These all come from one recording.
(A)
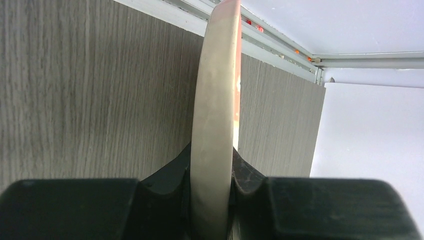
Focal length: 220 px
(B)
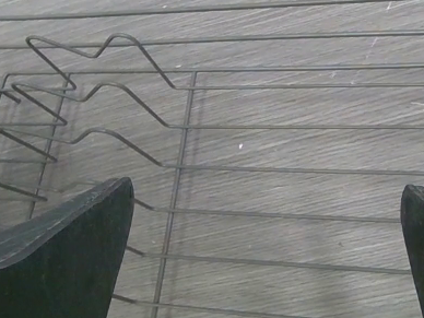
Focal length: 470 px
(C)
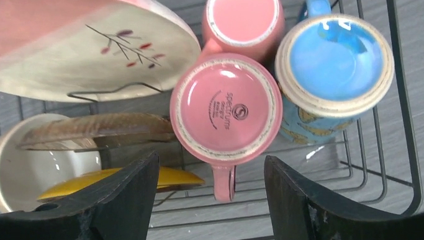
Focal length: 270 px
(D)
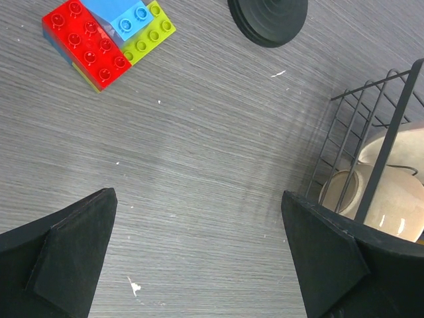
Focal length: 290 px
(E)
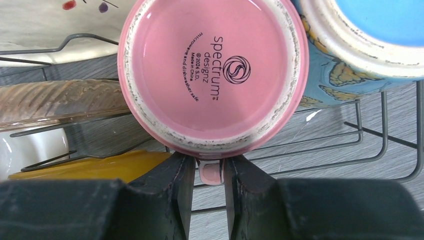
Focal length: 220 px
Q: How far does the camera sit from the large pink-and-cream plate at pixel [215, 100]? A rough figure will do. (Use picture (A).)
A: around 8 cm
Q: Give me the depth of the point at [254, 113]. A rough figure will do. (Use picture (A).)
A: around 33 cm
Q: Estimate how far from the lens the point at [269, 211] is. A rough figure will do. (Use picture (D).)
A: around 36 cm
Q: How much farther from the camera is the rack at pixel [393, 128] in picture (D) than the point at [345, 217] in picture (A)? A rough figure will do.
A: 26 cm
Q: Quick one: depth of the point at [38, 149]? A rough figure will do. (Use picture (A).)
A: around 14 cm
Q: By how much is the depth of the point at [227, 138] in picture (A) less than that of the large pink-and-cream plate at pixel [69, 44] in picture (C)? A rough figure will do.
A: 15 cm
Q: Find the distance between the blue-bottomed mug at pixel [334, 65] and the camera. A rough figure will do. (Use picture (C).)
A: around 19 cm
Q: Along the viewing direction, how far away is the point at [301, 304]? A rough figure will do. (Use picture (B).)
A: around 30 cm
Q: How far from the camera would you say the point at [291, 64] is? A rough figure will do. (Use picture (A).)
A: around 42 cm
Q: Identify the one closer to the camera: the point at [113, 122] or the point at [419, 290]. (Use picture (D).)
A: the point at [419, 290]
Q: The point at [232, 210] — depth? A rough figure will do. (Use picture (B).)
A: around 33 cm
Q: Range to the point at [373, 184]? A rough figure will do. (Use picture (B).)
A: around 31 cm
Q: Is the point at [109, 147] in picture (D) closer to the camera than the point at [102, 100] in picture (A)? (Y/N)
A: N
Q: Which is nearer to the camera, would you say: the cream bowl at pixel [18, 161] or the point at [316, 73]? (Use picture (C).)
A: the point at [316, 73]
